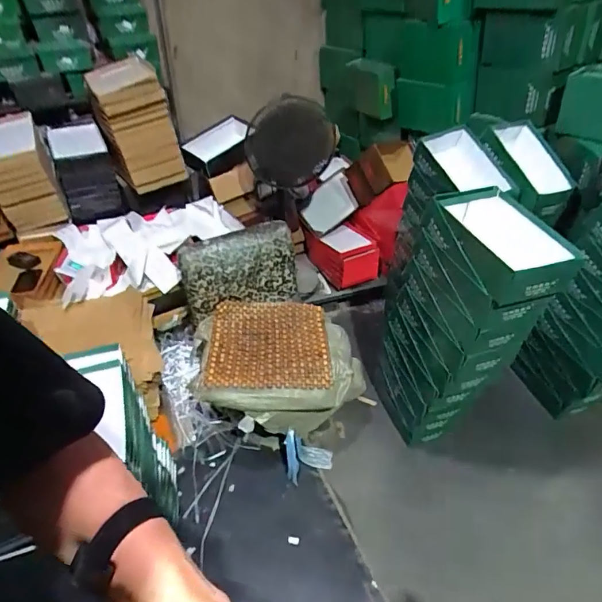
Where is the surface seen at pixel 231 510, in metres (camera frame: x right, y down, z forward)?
(-0.247, 0.749, 1.604)

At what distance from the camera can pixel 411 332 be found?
1.540 metres

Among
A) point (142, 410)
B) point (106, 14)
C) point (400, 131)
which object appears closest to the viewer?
point (142, 410)

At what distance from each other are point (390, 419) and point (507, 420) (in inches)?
21.59

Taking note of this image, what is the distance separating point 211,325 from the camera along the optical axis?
5.585 ft

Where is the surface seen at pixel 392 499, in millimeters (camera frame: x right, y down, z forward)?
(314, 680, 1541)

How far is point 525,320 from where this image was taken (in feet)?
3.968

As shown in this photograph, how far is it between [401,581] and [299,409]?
0.602 metres

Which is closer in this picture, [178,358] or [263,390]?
[263,390]

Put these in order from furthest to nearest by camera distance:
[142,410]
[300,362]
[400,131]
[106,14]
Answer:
1. [400,131]
2. [106,14]
3. [300,362]
4. [142,410]

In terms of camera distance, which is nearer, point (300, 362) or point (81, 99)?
point (300, 362)

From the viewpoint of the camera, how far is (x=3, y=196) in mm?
1718

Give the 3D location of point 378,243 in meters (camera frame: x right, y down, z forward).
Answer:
(0.395, -0.295, 2.296)

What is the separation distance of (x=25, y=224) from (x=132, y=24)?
2.988 feet

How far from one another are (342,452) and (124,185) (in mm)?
1466

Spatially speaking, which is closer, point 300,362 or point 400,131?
point 300,362

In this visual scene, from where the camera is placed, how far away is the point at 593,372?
158.7 cm

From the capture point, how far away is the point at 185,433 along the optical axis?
6.026ft

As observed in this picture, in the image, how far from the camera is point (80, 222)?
1938 millimetres

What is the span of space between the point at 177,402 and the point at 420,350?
105.0cm

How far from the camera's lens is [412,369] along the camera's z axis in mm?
1592

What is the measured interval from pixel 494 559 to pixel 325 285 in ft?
4.863

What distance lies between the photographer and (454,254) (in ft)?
4.026
